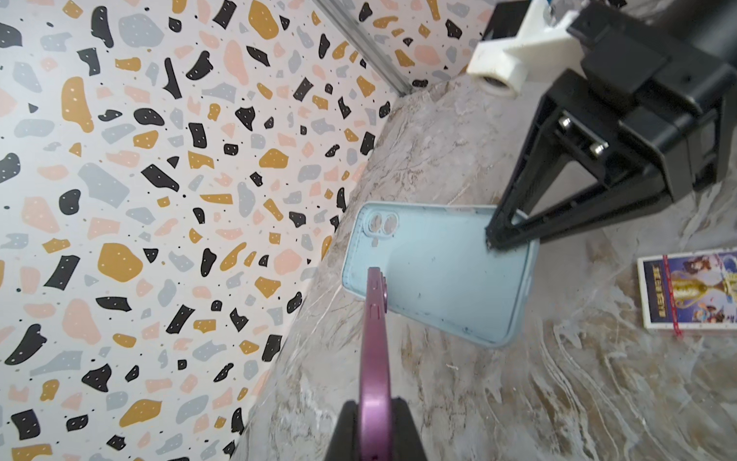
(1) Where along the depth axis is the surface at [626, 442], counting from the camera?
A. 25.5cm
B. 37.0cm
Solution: A. 25.5cm
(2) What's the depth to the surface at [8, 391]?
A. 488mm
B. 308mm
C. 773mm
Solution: A. 488mm
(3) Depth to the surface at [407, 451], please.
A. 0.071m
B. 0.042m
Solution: A. 0.071m
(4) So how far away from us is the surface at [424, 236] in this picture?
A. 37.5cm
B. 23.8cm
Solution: B. 23.8cm
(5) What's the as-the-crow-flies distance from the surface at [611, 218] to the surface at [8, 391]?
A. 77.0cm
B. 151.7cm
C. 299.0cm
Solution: A. 77.0cm
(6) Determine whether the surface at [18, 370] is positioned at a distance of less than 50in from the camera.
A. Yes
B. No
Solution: A. Yes
